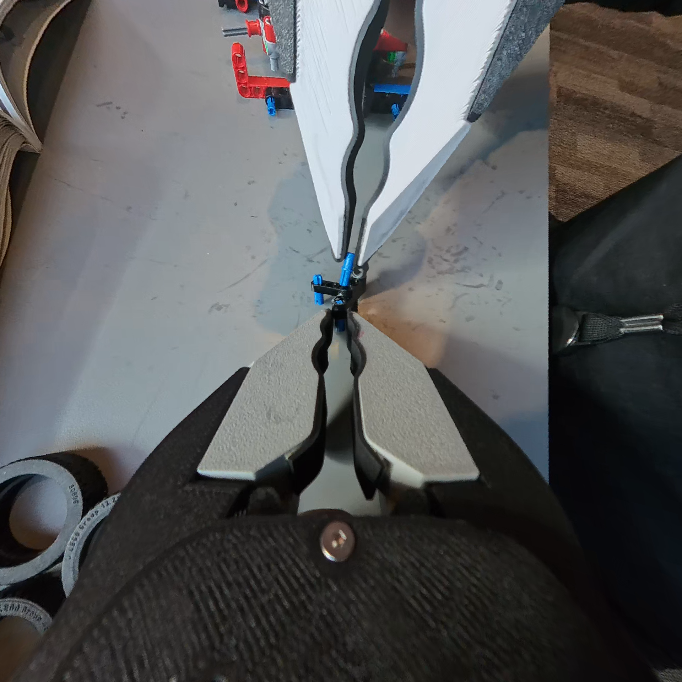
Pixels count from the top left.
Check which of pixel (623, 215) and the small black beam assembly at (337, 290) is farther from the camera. Pixel (623, 215).
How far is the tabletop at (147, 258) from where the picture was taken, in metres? 0.150m.
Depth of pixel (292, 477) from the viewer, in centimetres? 6.9cm.
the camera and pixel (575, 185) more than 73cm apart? Yes.
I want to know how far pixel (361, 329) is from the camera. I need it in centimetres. 11.5cm.
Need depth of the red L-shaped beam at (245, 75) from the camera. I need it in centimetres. 17.2cm.
